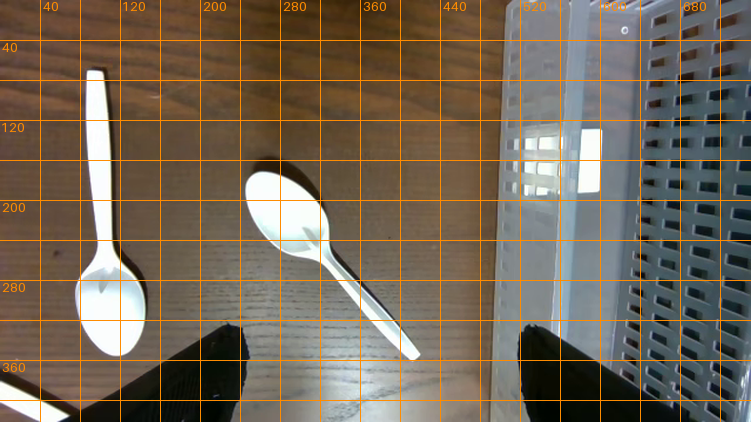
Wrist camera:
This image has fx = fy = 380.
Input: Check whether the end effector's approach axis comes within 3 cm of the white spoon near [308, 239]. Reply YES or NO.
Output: NO
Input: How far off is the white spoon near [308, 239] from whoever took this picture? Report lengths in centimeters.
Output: 24.1
